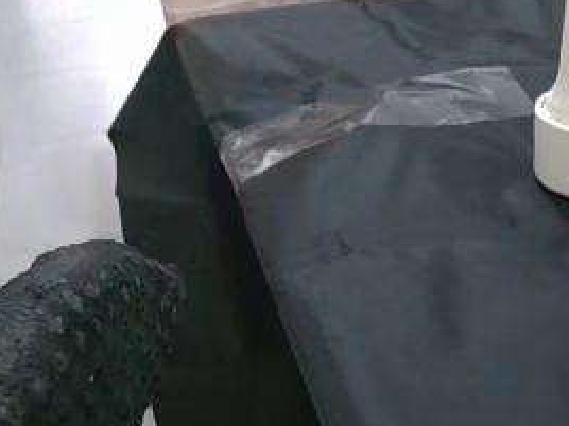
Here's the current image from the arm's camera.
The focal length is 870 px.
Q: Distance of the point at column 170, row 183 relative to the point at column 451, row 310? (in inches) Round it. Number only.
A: 17
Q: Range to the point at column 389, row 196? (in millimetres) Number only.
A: 399
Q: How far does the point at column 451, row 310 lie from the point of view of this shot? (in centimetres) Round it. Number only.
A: 32
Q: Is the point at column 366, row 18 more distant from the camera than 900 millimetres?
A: No
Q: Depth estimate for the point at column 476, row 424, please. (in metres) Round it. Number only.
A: 0.27
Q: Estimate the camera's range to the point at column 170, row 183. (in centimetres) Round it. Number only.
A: 72
